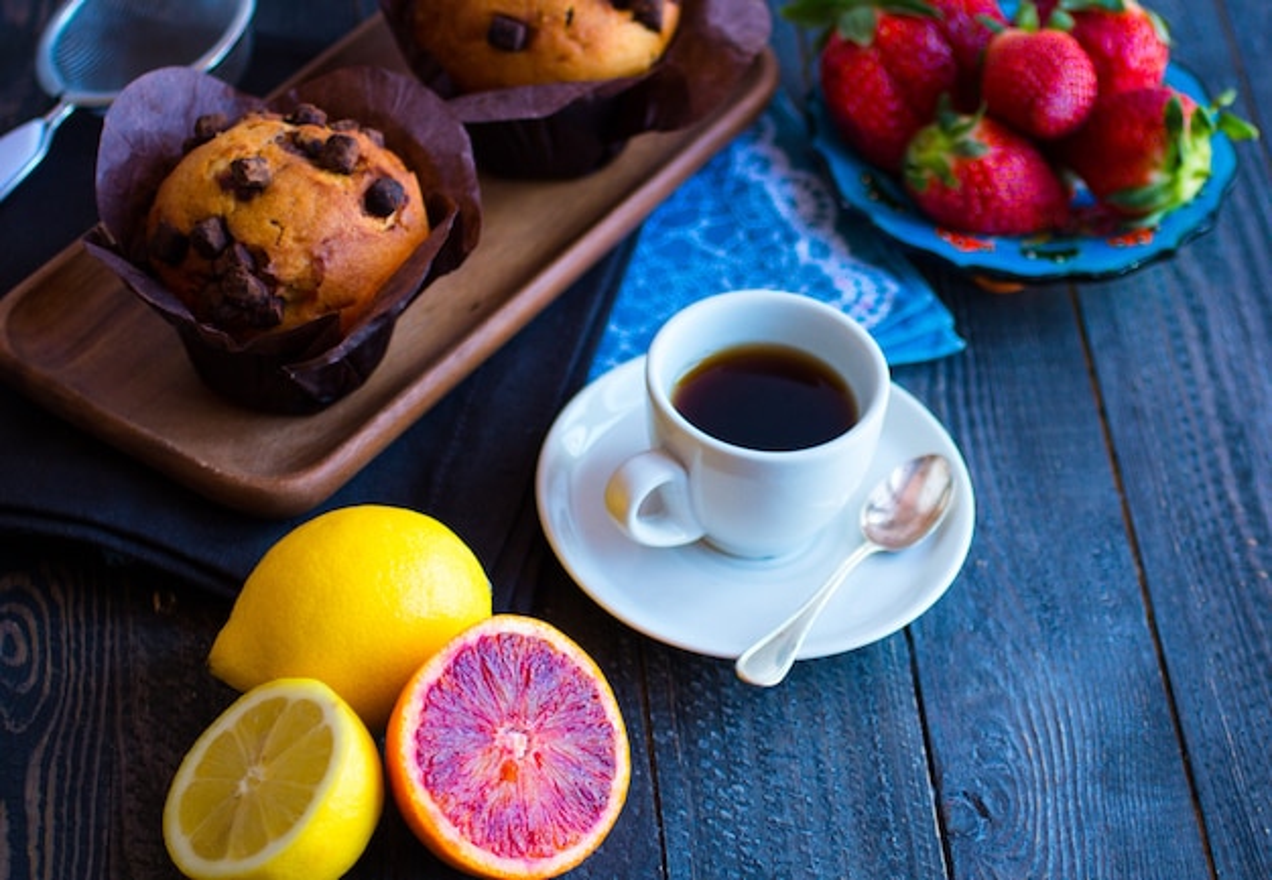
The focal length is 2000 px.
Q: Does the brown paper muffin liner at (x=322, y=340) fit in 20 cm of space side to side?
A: yes
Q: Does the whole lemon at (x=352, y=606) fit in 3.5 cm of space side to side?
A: no
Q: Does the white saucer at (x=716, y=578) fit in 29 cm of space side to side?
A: yes
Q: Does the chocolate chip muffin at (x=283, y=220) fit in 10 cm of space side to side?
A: yes
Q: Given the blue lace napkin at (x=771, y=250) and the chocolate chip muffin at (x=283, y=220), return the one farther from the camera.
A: the blue lace napkin
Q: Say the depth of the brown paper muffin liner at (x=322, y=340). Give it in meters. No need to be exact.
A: 0.59 m
